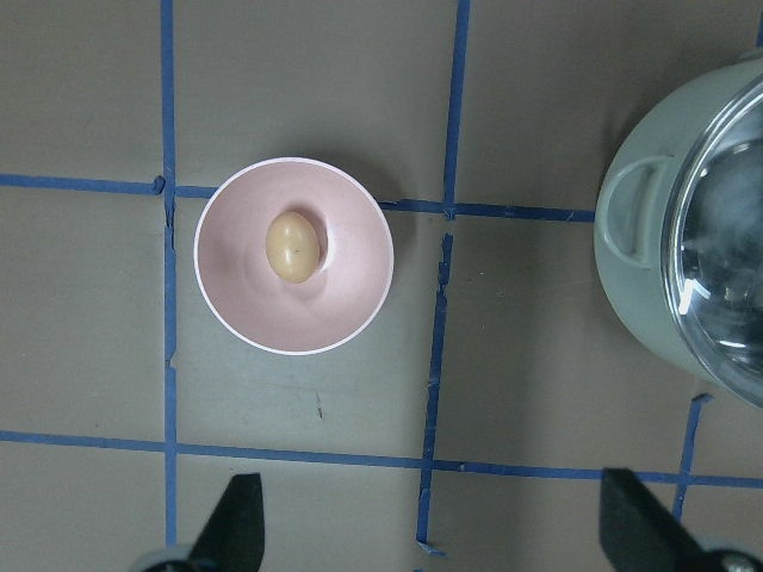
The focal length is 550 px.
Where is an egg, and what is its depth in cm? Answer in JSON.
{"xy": [292, 249], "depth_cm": 44.0}
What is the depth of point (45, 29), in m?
0.440
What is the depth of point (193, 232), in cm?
47.4
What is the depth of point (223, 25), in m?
0.440
